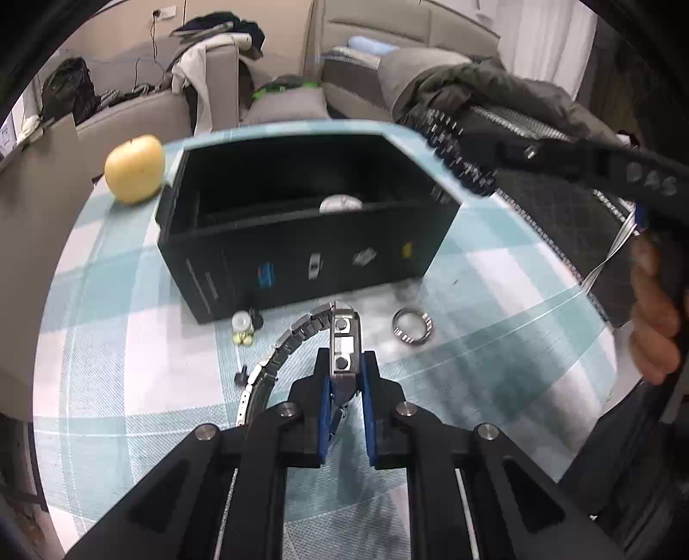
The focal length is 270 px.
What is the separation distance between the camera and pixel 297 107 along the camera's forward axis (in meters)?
1.088

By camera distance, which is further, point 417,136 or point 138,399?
point 417,136

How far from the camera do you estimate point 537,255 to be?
0.260 meters

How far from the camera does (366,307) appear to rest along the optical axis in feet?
0.587

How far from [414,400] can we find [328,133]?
0.209 m

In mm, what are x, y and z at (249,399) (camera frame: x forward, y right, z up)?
(118, -47, -53)

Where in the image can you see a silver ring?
[411, 330]

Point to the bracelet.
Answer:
(457,159)

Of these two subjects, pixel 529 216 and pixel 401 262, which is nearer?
pixel 401 262

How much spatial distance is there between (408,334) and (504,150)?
0.411 ft

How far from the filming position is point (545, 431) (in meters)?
0.133

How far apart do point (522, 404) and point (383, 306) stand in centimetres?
12.8

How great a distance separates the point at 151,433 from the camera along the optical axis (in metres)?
0.104

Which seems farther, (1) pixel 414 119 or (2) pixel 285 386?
(1) pixel 414 119

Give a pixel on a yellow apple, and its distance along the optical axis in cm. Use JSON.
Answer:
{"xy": [135, 173], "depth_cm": 18.0}

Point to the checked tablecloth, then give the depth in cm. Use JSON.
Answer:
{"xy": [129, 301], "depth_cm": 15.0}

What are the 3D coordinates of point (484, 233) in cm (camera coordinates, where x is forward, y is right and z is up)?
(26.2, 15.7, 6.7)

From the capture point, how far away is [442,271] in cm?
21.2

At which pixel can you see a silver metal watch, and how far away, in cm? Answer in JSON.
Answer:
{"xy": [342, 340], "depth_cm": 9.5}

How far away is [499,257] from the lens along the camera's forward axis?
24.1 centimetres

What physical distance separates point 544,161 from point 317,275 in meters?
0.135

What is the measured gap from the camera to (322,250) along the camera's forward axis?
140 mm
